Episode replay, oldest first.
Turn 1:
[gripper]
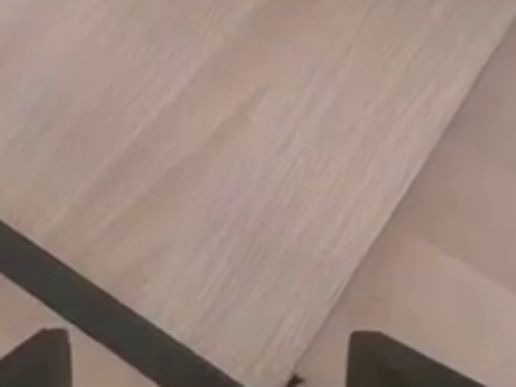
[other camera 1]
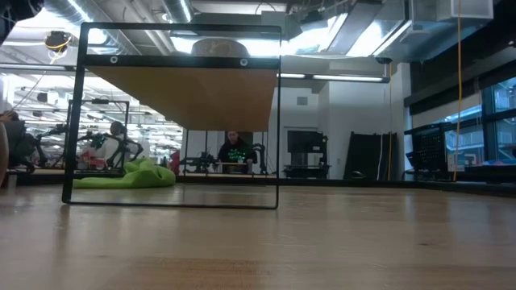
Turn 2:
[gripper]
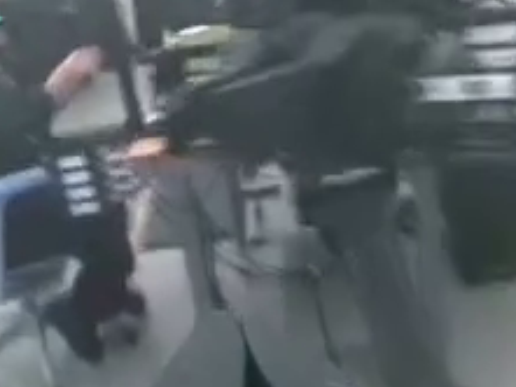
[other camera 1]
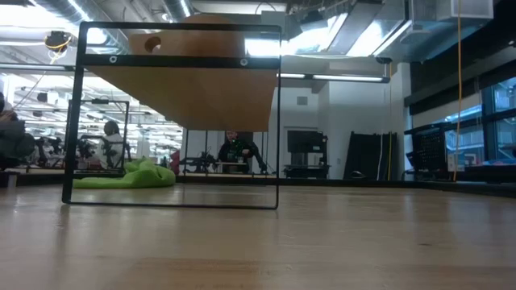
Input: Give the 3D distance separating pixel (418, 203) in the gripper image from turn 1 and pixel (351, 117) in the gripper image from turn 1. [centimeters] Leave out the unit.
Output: 15.5
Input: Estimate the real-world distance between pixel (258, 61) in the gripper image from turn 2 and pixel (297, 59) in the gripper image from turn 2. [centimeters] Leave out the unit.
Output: 1.5
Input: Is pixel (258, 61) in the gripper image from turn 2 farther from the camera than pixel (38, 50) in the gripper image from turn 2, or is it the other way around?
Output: pixel (38, 50) in the gripper image from turn 2
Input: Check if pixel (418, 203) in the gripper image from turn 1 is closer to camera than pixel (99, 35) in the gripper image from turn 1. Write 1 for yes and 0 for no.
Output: 0
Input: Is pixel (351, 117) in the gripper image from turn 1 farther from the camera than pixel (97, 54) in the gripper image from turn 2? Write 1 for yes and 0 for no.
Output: 0
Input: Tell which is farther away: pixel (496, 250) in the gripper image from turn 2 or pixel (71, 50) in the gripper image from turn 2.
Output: pixel (496, 250) in the gripper image from turn 2
